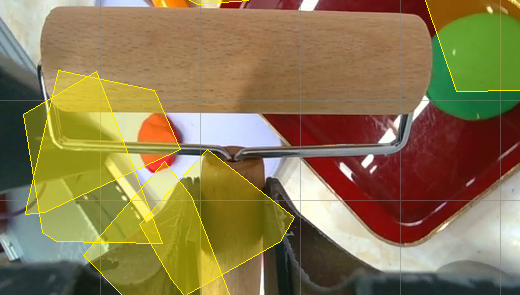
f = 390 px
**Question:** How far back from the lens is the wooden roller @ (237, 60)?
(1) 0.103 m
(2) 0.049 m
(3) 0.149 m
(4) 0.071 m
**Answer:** (1)

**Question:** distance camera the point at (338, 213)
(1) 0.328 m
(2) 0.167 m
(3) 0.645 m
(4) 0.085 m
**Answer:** (1)

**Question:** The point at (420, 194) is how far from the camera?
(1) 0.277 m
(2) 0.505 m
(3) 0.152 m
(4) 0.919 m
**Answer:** (1)

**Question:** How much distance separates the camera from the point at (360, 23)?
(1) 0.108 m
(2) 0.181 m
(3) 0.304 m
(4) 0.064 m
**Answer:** (1)

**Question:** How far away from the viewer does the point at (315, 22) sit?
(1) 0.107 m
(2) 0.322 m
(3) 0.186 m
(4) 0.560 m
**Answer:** (1)

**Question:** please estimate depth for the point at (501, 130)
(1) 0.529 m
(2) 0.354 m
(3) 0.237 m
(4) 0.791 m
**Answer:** (3)

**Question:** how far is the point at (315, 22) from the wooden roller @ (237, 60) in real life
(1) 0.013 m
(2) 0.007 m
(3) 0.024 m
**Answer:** (3)

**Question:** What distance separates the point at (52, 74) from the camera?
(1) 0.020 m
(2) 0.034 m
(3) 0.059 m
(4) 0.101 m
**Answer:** (4)

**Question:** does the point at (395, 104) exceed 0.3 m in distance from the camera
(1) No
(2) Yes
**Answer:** (1)

